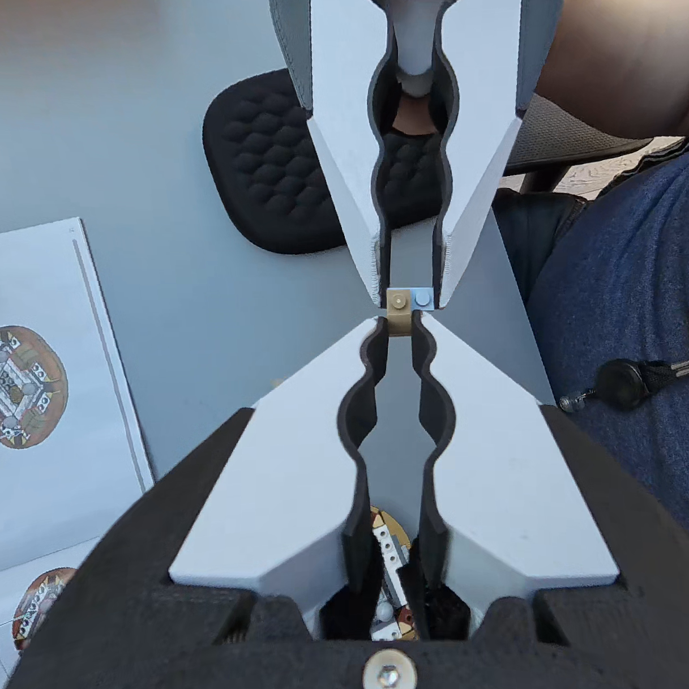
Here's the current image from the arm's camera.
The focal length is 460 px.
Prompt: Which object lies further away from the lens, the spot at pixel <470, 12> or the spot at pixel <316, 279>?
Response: spot at pixel <316, 279>

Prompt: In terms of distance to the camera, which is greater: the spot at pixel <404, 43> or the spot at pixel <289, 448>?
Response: spot at pixel <404, 43>

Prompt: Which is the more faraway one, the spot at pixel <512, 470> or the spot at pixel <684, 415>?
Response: spot at pixel <684, 415>

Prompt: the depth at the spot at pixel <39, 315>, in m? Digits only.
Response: 0.309

